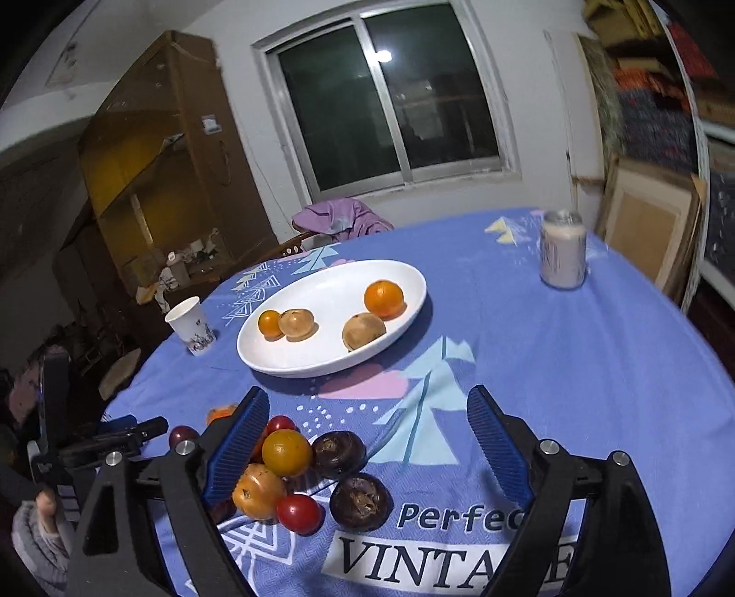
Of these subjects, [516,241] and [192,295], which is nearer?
[516,241]

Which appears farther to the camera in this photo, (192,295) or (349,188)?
(349,188)

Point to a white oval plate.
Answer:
[322, 358]

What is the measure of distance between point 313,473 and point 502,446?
0.17 metres

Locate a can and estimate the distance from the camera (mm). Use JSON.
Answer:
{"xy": [563, 255], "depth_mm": 278}

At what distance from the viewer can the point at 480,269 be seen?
40.5 centimetres

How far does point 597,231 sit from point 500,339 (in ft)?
4.68

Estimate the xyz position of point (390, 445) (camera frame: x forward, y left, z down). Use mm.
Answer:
(207, -17, 104)

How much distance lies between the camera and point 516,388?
21.6 centimetres

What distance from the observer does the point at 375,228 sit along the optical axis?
40.58 inches

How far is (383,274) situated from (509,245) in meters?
0.23

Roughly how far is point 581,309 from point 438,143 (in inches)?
52.82

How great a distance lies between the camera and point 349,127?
131.1 centimetres

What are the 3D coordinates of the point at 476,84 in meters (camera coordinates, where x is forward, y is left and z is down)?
(1.021, -0.554, -1.185)

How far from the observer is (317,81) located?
1.17 metres

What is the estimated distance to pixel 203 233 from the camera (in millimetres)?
1531

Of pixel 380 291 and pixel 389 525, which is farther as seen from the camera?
pixel 380 291

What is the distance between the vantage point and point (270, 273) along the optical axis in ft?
2.18

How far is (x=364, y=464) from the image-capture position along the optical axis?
0.20m

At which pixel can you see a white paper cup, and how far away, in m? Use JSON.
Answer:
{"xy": [191, 331], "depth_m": 0.399}
